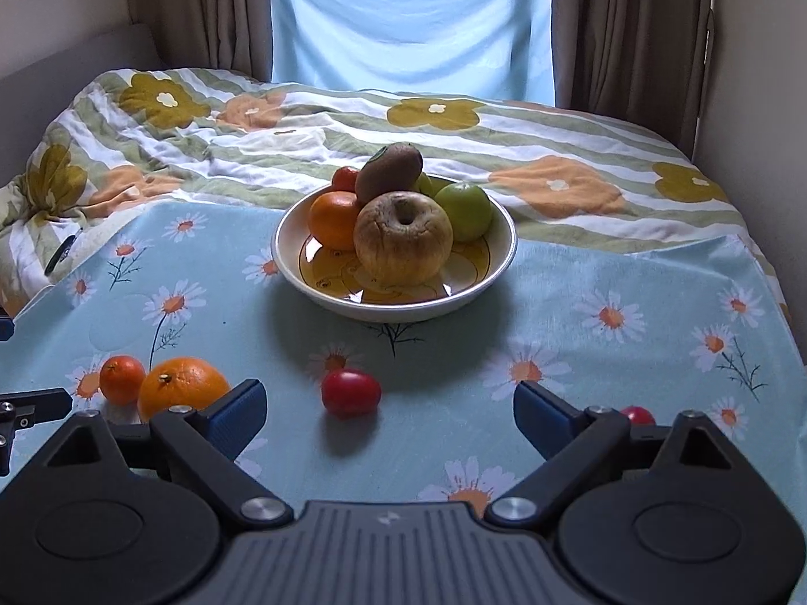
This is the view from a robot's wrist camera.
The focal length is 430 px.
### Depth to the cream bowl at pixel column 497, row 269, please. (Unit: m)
Its depth is about 0.295 m.

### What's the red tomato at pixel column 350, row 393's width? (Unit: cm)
I'd put it at 3.6 cm.

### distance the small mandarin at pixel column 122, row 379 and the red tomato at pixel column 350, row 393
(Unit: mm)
I get 157 mm.

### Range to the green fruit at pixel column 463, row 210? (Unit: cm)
About 34.4 cm from the camera.

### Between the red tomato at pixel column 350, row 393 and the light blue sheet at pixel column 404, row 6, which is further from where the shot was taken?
The light blue sheet is further away.

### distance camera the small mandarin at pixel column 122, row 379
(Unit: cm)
24.3 cm.

